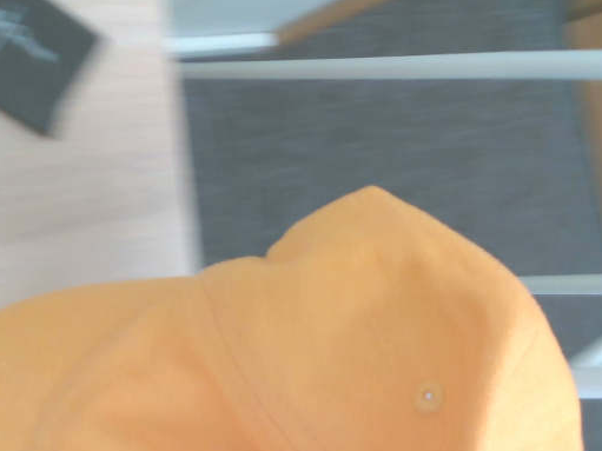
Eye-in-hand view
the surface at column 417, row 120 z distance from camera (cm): 156
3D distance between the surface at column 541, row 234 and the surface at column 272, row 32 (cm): 92
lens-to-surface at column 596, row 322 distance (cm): 187
